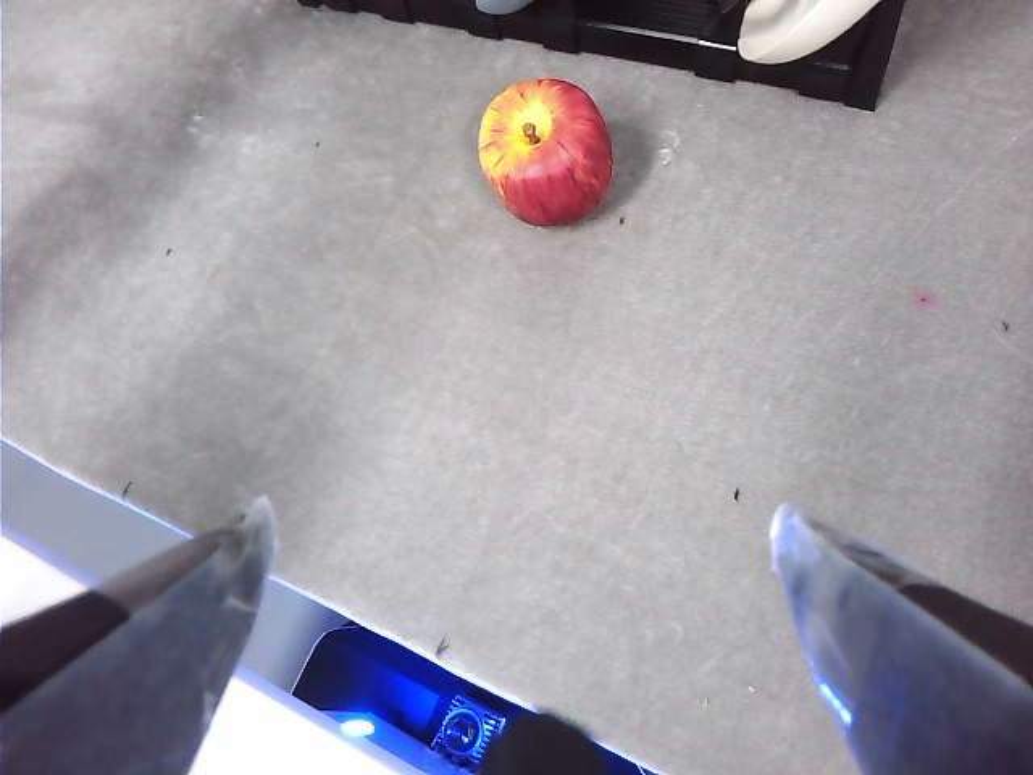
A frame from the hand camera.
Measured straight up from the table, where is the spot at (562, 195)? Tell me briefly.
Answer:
Its height is 3.9 cm.
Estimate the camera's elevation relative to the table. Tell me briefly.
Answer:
The camera is at 36.4 cm.
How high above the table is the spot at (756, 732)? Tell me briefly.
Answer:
Its height is 0.0 cm.
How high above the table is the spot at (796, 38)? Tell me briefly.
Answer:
Its height is 7.2 cm.
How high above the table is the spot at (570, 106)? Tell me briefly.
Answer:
Its height is 6.3 cm.
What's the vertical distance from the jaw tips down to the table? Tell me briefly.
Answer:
I'd estimate 23.3 cm.
